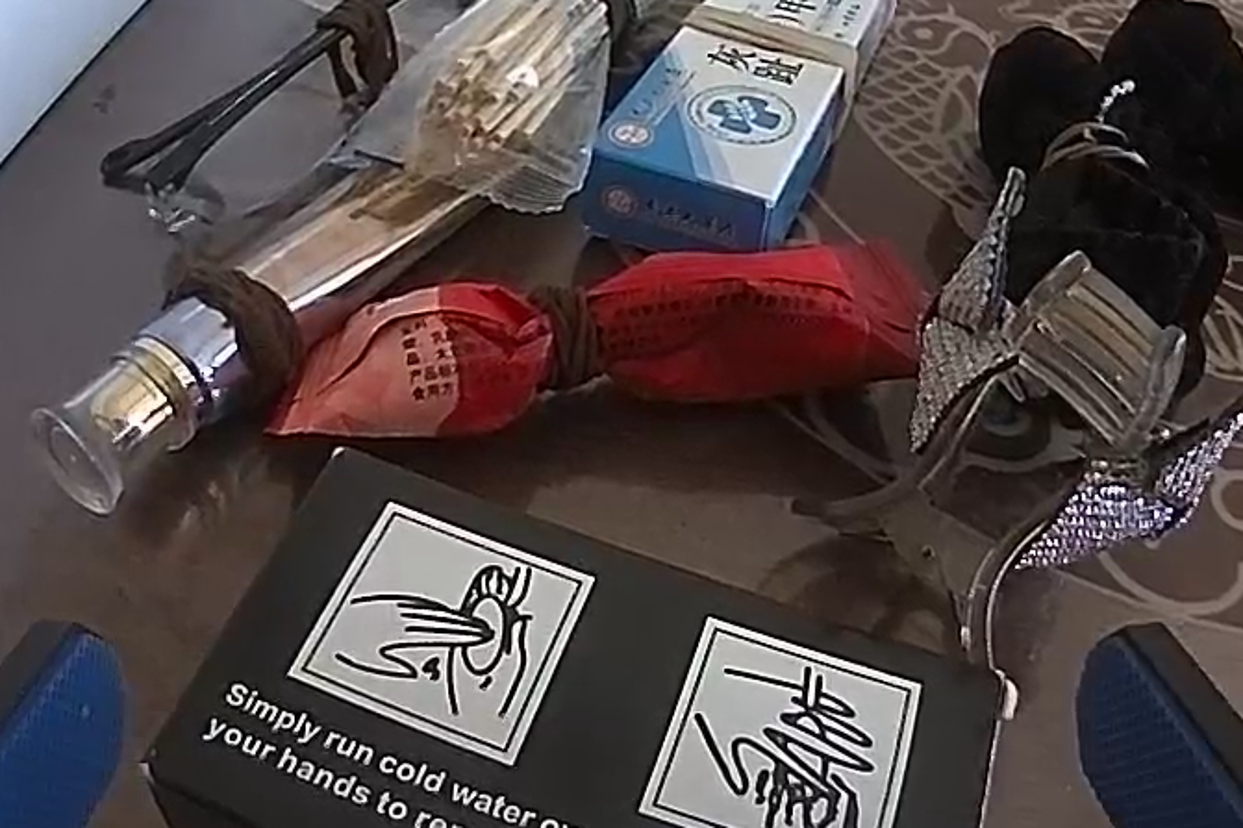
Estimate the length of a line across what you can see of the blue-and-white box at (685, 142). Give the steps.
Actual size ≈ 4.6 cm
Edges: (606, 119), (812, 179)
Size in the image = √((812 - 606)² + (179 - 119)²) = 215 px
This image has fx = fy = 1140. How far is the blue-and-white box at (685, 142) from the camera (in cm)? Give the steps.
Distance = focal length · actual size / size in the image = 1140 · 4.6 / 215 = 24.4 cm
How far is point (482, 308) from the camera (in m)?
0.198
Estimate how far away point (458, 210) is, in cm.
24.2
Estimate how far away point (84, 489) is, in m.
0.182
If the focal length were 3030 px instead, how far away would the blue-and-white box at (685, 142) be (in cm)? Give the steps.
Distance = focal length · actual size / size in the image = 3030 · 4.6 / 215 = 64.8 cm
